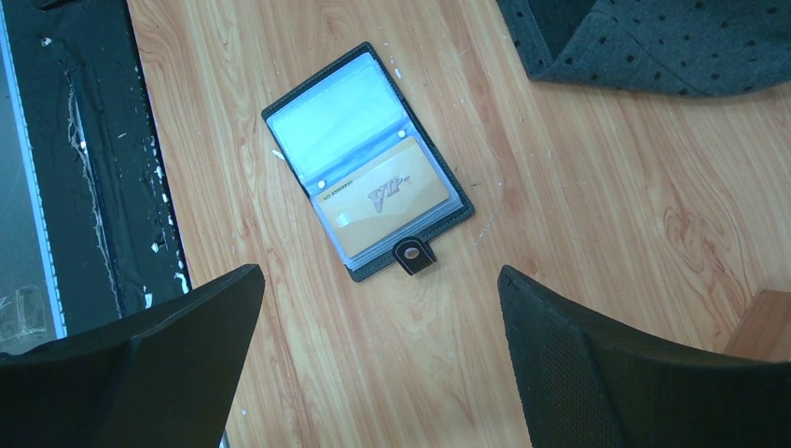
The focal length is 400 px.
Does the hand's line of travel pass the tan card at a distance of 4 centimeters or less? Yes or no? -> no
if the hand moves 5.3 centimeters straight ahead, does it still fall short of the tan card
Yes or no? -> yes
